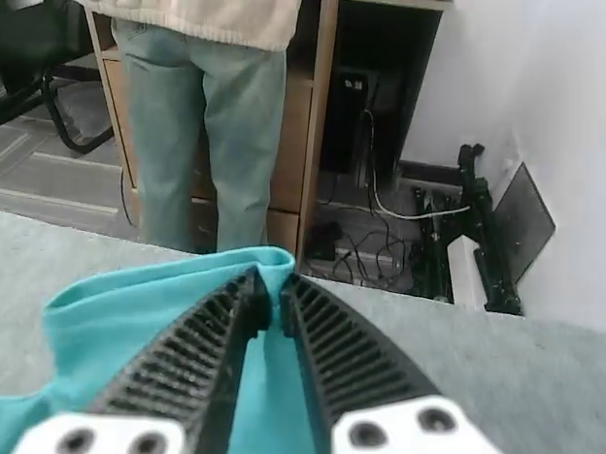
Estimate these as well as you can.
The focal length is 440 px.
Query: how far away is the point at <480, 385> from the camera in this shot
[millimeters] No need to be exact. Answer in JSON.
Result: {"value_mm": 352}
Query: Camera-wise, the point at <60, 231> or the point at <373, 361>, which is closer? Answer in JSON.
Result: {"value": "point at <373, 361>"}
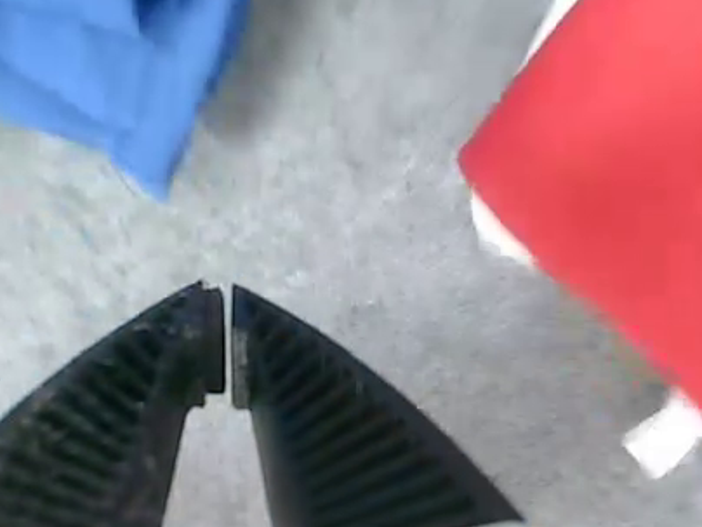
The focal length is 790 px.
Query: how far away is the point at <136, 96> from the camera in this shot
[millimeters] No need to be exact. Answer in JSON.
Result: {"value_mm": 169}
Query: Camera-wise, the point at <490, 153> or the point at <73, 56>, which is closer? Answer in JSON.
Result: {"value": "point at <490, 153>"}
